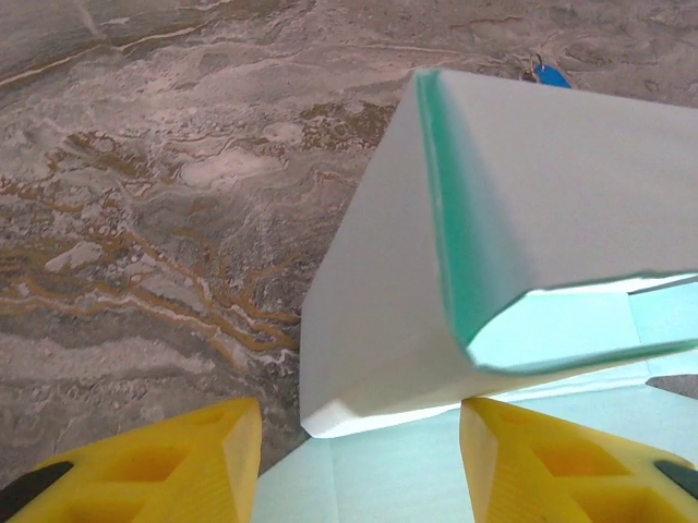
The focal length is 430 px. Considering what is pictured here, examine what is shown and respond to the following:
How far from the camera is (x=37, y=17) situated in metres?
0.175

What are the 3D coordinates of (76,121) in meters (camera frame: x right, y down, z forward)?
(-0.105, -0.053, 0.160)

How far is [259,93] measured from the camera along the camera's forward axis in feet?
0.627

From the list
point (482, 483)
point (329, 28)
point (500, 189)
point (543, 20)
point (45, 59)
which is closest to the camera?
point (500, 189)

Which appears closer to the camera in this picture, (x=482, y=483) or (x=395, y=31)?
(x=482, y=483)

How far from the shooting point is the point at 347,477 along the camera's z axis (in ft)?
0.442

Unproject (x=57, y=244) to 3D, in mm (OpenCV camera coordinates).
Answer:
(-98, -6, 139)

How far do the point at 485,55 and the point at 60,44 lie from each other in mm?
217

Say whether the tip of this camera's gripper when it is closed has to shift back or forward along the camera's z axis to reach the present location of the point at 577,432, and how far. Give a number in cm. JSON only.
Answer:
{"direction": "back", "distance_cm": 2.1}

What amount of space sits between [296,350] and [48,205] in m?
0.098

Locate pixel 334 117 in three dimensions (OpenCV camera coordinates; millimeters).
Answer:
(-9, -67, 198)

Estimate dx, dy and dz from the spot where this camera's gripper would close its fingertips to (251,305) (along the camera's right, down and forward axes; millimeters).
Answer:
(-37, -20, 57)

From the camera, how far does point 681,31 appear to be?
0.343m

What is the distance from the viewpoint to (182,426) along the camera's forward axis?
7.6 cm

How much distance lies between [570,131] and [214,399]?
0.397ft

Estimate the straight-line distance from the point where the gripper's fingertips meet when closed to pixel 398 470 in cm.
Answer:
5.9

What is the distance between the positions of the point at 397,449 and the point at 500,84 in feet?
0.391

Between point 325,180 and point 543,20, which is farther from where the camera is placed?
point 543,20

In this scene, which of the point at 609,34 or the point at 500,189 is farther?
the point at 609,34

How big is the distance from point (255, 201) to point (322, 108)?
0.061 meters

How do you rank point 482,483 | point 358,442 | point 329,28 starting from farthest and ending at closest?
point 329,28, point 358,442, point 482,483

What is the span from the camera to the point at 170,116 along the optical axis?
0.568ft

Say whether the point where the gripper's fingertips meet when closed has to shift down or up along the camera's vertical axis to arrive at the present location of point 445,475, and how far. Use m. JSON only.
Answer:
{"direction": "down", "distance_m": 0.037}

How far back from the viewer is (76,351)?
12.8 cm

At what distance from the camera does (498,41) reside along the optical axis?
0.263 meters

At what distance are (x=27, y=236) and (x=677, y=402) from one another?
26.0 cm

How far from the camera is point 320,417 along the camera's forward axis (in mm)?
119
